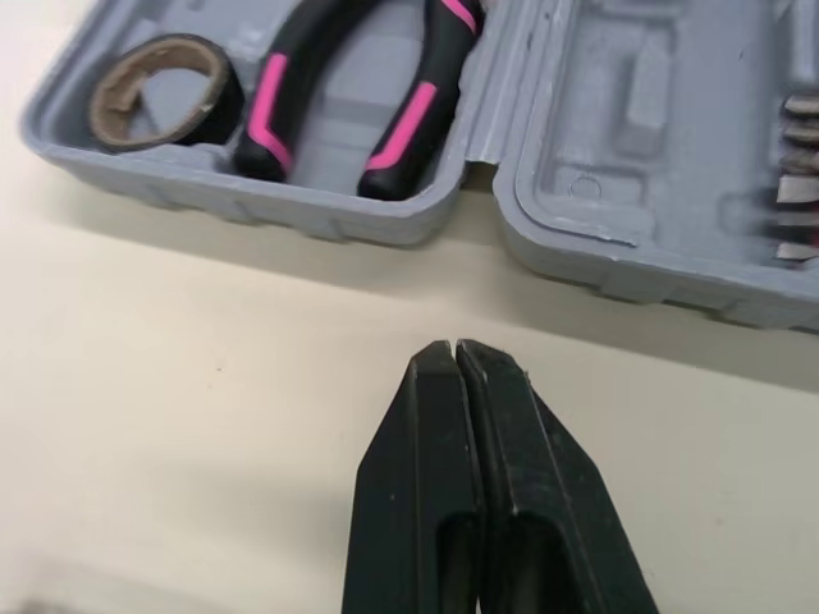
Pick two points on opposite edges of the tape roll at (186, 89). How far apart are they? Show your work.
Real span ~ 4.3 cm
Edge pixels: (92, 97), (240, 85)
Apparent span = sqrt((240 - 92)**2 + (97 - 85)**2) = 148 px
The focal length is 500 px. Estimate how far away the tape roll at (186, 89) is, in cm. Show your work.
Distance from the camera = focal length * real span / apparent span = 500 * 4.3 / 148 = 14.5 cm
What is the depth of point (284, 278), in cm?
13.1
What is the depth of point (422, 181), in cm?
12.6
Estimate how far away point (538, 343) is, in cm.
11.7
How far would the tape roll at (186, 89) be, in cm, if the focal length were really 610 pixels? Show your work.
Distance from the camera = focal length * real span / apparent span = 610 * 4.3 / 148 = 17.7 cm
